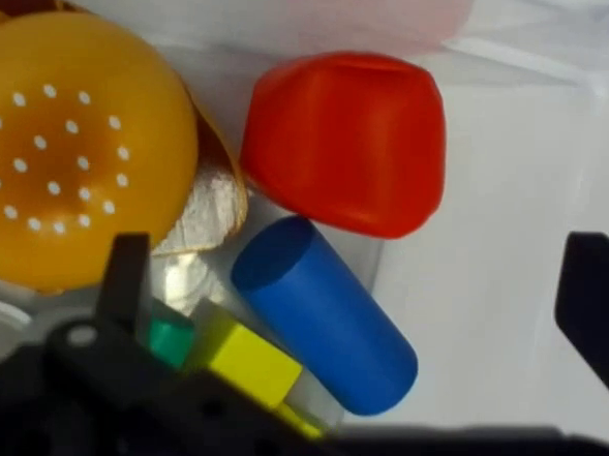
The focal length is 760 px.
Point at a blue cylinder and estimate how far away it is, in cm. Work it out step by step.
Location: (323, 316)
Opposite edges: (255, 236), (398, 403)
Size in pixels = sqrt((398 - 255)**2 + (403 - 236)**2) = 220 px
Physical size ~ 6.7 cm
Distance = focal length * physical size / size in pixels = 760 * 6.7 / 220 = 23.1 cm
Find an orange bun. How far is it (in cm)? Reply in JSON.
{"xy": [49, 151], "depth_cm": 17.8}
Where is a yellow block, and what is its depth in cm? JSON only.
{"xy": [250, 365], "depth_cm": 22.3}
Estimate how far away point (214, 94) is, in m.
0.226
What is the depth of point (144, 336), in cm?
14.1
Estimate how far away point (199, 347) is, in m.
0.224
